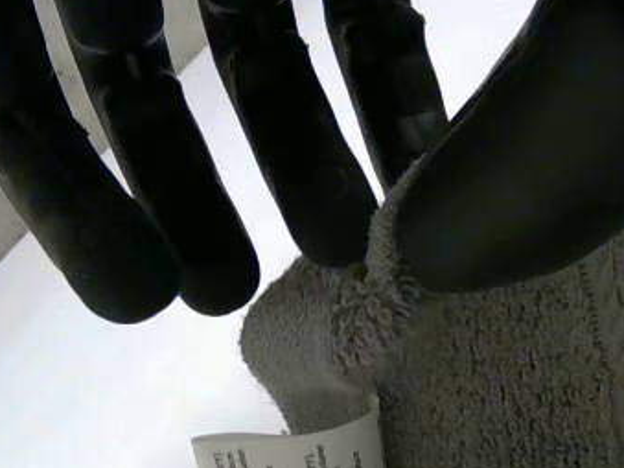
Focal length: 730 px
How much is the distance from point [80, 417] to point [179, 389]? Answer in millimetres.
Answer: ~70 mm
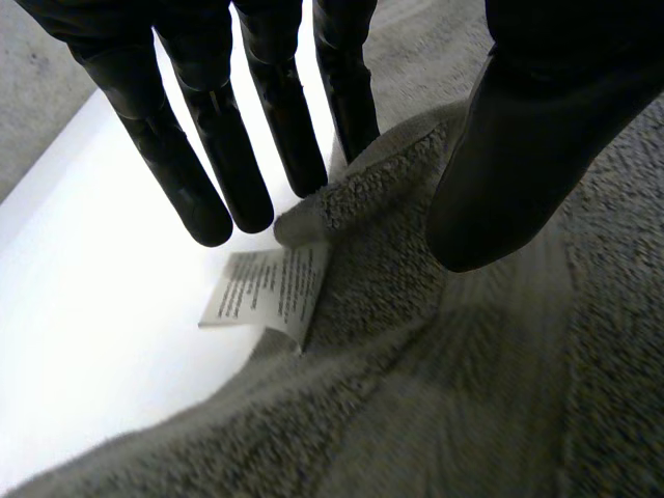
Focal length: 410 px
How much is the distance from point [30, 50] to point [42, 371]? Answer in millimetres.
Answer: ~504 mm
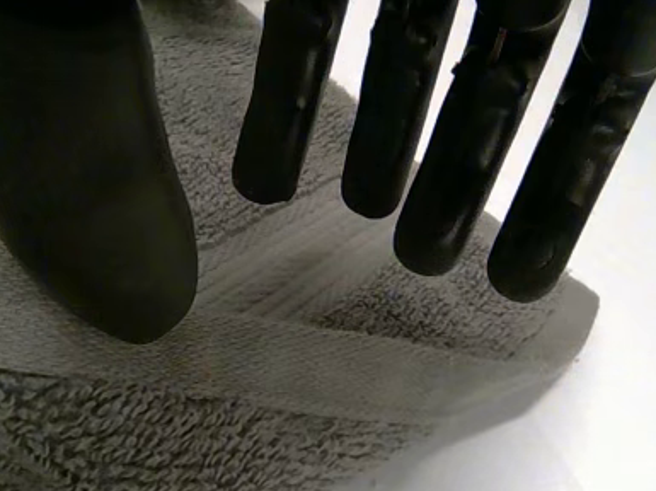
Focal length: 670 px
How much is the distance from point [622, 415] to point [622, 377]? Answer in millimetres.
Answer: ~18 mm
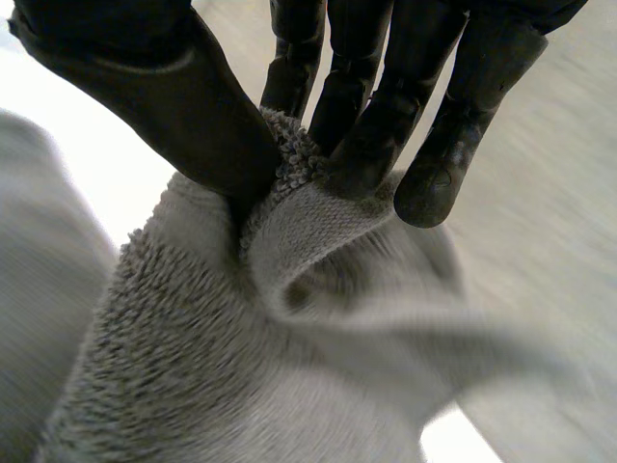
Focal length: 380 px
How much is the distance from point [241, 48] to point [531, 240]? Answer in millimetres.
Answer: ~627 mm
